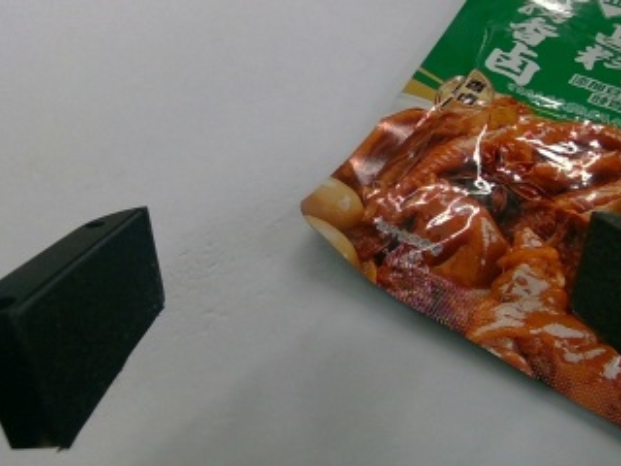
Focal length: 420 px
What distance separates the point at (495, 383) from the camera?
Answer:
about 4.9 inches
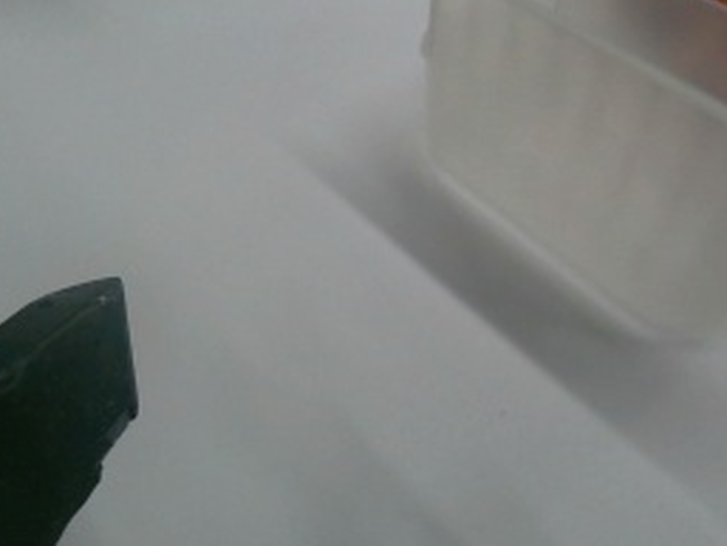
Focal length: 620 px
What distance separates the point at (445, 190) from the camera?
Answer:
about 9.5 inches
